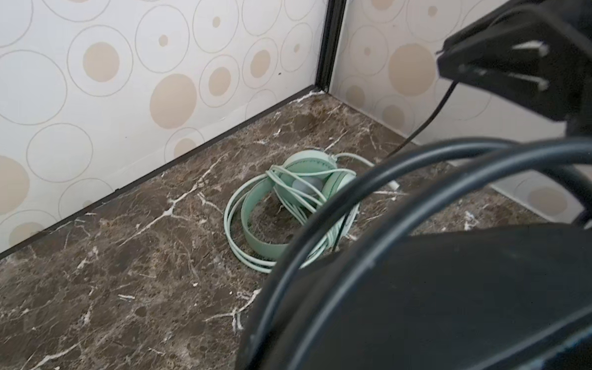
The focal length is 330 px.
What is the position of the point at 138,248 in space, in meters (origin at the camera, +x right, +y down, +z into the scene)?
(-0.263, 0.099, 0.513)

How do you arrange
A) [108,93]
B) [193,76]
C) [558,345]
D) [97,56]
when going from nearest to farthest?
[558,345], [97,56], [108,93], [193,76]

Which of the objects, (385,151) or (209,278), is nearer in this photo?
(209,278)

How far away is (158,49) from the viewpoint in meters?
0.56

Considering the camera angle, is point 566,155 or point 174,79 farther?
point 174,79

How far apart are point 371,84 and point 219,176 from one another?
1.465 ft

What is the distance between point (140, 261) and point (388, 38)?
2.188 feet

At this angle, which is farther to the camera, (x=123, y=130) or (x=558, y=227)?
(x=123, y=130)

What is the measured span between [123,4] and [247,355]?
1.810 ft

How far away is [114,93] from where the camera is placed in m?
0.53

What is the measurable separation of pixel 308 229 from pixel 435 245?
37mm

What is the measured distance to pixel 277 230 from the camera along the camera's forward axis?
1.879 ft

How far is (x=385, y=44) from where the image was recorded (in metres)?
0.80

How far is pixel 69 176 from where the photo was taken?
0.53 meters

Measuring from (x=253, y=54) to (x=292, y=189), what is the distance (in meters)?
0.34

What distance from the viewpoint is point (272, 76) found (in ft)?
2.63

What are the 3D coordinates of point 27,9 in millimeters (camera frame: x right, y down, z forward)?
(-343, -211, 388)

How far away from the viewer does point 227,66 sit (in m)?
0.69

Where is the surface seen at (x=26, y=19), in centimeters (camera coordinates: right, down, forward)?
(-34.9, -20.1, 39.2)

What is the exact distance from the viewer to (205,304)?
1.529ft

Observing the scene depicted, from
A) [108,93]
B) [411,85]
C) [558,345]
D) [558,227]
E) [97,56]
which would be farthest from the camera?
[411,85]

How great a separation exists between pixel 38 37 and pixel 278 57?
48.9cm

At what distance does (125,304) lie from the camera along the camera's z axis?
1.470 feet
